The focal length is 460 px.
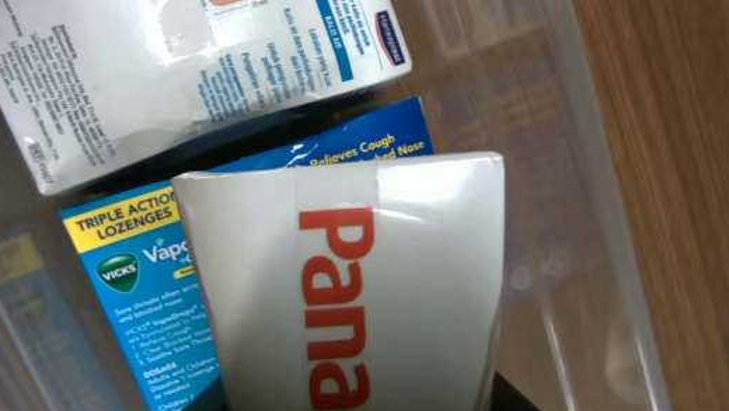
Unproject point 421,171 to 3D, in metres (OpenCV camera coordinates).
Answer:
(0.008, -0.005, 0.061)

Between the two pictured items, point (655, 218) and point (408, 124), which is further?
point (655, 218)

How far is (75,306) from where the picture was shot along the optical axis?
0.157 meters

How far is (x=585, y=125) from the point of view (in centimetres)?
20.3

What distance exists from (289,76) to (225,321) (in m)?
0.082

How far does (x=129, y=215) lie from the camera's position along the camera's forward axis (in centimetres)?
12.9

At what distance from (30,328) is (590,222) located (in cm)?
22.8

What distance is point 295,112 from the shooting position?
13.5 cm

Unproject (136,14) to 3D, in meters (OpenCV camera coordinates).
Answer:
(-0.059, -0.049, 0.118)

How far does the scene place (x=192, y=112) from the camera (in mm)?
123

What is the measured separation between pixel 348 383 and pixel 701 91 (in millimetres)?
242

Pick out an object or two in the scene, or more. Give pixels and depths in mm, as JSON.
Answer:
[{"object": "blue lozenge box", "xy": [138, 307], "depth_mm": 132}, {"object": "white plaster box", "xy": [180, 55], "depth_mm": 121}]

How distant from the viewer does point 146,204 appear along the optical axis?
0.129 meters

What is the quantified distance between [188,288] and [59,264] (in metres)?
0.057

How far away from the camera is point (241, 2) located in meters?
0.123

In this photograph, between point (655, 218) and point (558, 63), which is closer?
point (558, 63)

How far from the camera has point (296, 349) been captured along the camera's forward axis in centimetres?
6.5
